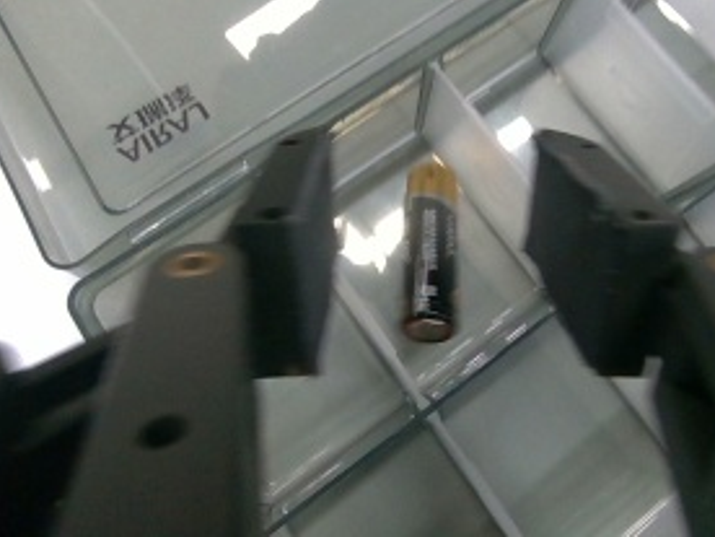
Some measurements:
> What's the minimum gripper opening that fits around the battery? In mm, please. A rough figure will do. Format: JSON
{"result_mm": 13}
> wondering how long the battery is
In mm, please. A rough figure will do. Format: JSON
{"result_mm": 49}
